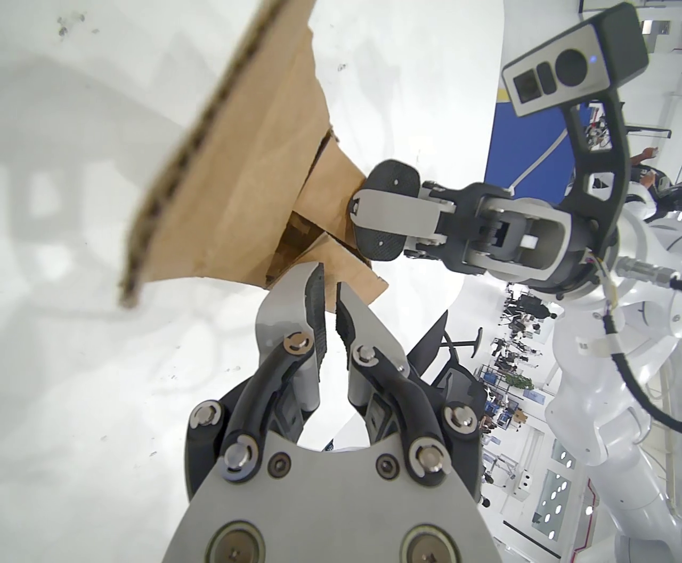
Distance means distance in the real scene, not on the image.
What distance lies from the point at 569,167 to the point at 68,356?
1530 millimetres

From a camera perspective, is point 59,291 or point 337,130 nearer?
point 59,291

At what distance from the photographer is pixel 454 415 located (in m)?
0.070

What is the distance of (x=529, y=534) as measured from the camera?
448.3 cm

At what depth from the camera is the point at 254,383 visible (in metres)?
0.075

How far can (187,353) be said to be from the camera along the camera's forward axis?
0.179 m

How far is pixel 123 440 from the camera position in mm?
163

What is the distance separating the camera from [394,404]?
0.233 ft

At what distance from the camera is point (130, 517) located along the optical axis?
0.181m

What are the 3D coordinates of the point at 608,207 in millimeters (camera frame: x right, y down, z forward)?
(169, -50, 142)

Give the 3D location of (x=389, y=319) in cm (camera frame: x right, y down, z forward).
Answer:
(9.2, 4.9, 40.5)

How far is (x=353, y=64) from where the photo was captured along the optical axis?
0.203 meters

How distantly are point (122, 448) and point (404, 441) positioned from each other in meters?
0.204

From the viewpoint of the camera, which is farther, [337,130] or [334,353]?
[334,353]

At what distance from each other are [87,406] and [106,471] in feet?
0.189

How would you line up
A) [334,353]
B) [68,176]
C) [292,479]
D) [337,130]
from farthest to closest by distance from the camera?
[334,353] → [337,130] → [68,176] → [292,479]

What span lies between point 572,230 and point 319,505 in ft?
0.637

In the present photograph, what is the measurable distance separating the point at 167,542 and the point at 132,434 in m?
0.145

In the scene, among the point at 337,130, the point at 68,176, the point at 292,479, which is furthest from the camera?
the point at 337,130

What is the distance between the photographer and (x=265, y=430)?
66 millimetres

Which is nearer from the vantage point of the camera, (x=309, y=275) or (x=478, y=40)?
(x=309, y=275)

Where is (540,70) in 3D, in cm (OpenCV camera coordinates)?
(11.3, -11.8, 12.4)

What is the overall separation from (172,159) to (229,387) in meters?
0.175
